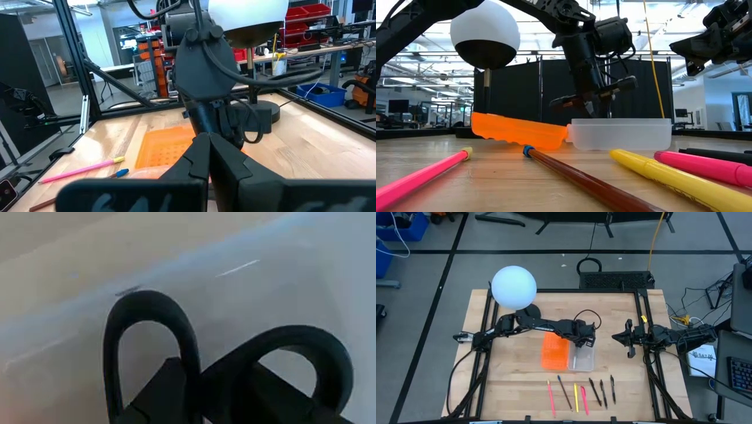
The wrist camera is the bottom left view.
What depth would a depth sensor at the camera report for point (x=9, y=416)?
10.7 centimetres.
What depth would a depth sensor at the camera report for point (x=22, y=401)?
10.8 centimetres.
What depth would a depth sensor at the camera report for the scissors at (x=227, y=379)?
9.6 centimetres.
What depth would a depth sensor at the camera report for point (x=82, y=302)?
11.0 centimetres.
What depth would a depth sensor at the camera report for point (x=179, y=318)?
10.7 centimetres.
